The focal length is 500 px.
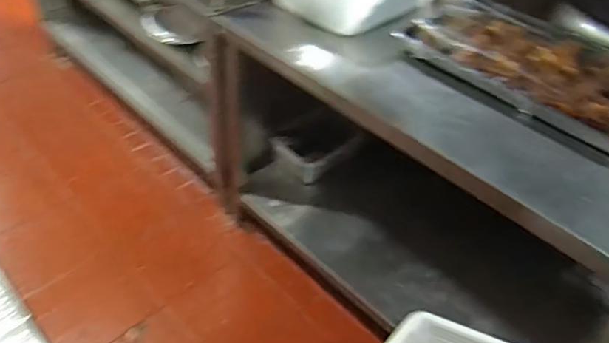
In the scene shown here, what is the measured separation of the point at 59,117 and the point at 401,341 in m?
1.987

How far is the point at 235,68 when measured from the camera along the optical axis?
137.5 centimetres

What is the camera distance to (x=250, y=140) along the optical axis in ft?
5.576

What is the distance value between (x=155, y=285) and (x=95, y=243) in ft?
0.852

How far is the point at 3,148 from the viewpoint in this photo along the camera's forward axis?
209.8 cm

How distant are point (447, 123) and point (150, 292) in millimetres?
1133

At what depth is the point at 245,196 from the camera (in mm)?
1740

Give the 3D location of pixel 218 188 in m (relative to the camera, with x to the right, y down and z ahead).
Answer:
(-0.306, 0.058, 1.781)

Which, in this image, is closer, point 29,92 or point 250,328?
point 250,328

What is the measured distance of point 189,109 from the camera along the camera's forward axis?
1.952 m

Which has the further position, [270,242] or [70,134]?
[70,134]

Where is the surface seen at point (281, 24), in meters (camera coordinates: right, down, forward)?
(-0.062, -0.412, 1.387)

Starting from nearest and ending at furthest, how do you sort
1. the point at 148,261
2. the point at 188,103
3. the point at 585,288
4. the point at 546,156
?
the point at 546,156
the point at 585,288
the point at 148,261
the point at 188,103

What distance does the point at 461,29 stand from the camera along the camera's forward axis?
1.275 m

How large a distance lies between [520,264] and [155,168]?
1361mm

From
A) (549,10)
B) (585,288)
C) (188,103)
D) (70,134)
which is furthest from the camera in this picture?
(70,134)

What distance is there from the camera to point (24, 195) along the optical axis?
1.902 metres

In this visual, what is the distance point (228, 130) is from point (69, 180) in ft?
2.613

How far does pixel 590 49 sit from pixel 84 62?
2194 mm

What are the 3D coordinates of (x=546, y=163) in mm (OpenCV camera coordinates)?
(489, -16, 1001)

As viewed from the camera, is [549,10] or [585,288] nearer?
[585,288]

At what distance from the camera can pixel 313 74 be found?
1.172 metres

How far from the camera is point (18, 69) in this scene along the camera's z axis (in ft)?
8.199
